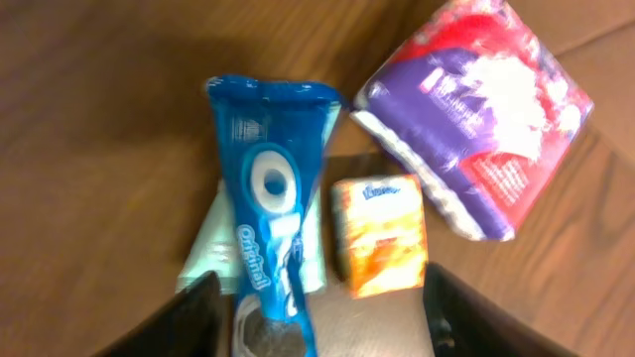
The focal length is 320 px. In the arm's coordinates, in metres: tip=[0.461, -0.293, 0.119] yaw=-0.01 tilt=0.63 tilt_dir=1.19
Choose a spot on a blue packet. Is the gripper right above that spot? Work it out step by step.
Blue packet: pixel (274, 115)
Going straight down, the gripper lands at: (281, 267)
Error right in the picture ≈ -0.006 m
Error up in the picture ≈ 0.074 m
Picture right, in the arm's axes = (cos(yaw), sin(yaw)) = (cos(-0.01), sin(-0.01)) = (1.000, -0.010)
Picture up, in the arm's axes = (-sin(yaw), cos(yaw)) = (0.010, 1.000)
Move = error right · picture right + error up · picture up = -0.006 · (1.000, -0.010) + 0.074 · (0.010, 1.000) = (-0.005, 0.074) m
New position = tip + move = (0.461, -0.293) + (-0.005, 0.074) = (0.456, -0.219) m
Distance to move = √((-0.005)² + 0.074²) = 0.074 m
Lined up (within 0.02 m)? 0.074 ≥ 0.02, so no
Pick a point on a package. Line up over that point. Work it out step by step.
Package: pixel (474, 108)
Going straight down, the gripper lands at: (281, 267)
Error right in the picture ≈ 0.117 m
Error up in the picture ≈ 0.092 m
Picture right, in the arm's axes = (cos(yaw), sin(yaw)) = (cos(-0.01), sin(-0.01)) = (1.000, -0.010)
Picture up, in the arm's axes = (-sin(yaw), cos(yaw)) = (0.010, 1.000)
Move = error right · picture right + error up · picture up = 0.117 · (1.000, -0.010) + 0.092 · (0.010, 1.000) = (0.118, 0.091) m
New position = tip + move = (0.461, -0.293) + (0.118, 0.091) = (0.579, -0.202) m
Distance to move = √(0.118² + 0.091²) = 0.149 m
Lined up to begin with (within 0.02 m)? 0.149 ≥ 0.02, so no
